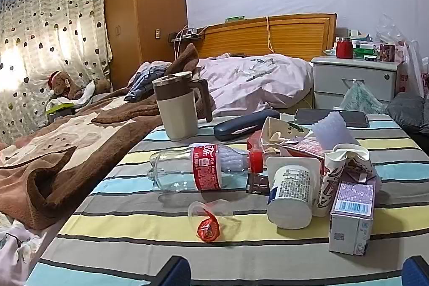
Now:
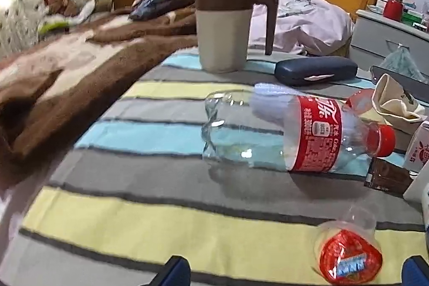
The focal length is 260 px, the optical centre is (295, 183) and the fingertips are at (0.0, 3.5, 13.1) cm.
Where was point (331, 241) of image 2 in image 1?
[203, 221]
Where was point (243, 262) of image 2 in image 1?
[164, 234]
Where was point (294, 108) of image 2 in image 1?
[191, 154]
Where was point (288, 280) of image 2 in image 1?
[183, 240]
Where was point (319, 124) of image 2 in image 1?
[202, 160]
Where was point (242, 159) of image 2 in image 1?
[175, 188]
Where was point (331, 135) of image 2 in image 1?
[209, 164]
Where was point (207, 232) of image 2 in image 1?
[150, 223]
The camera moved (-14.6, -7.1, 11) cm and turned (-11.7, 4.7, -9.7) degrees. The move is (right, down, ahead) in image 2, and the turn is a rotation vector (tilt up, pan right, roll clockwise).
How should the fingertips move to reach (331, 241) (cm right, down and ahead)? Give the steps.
Same point in image 1: (203, 221)
Lens distortion: small
Without the rotation = (203, 221) rotated by (11.7, -4.7, 9.7) degrees = (178, 150)
Disparity in x = 178 - 331 = -153 px
Pixels from centre = 178 - 295 = -117 px
Depth = (focal length * move right - pixels from centre * move ahead) / disparity = (260 * (-14.6) - (-117) * 11) / (-153) = (-3796 - (-1287)) / (-153) = -2509 / (-153) = 16.4 cm
Right of the camera = (x - centre x) * depth / focal length = (331 - 295) * 16.4 / 260 = 2.3 cm
Down from the camera = (y - centre y) * depth / focal length = (241 - 183) * 16.4 / 260 = 3.7 cm
Offset = (right, down, depth) - fingertips = (2.3, 3.7, 16.4) - (0.0, 3.5, 13.1) = (2.3, 0.2, 3.3) cm
If I closed now, would that point be between the fingertips? no
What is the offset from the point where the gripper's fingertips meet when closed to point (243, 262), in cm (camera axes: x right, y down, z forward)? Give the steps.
Same point in image 1: (164, 234)
Lens distortion: too large to triangulate
Depth: about 14.8 cm
Right of the camera: about -3.1 cm
Down from the camera: about 4.7 cm
Offset = (right, down, depth) - fingertips = (-3.1, 4.7, 14.8) - (0.0, 3.5, 13.1) = (-3.1, 1.2, 1.7) cm
If I closed now, would that point be between the fingertips? maybe
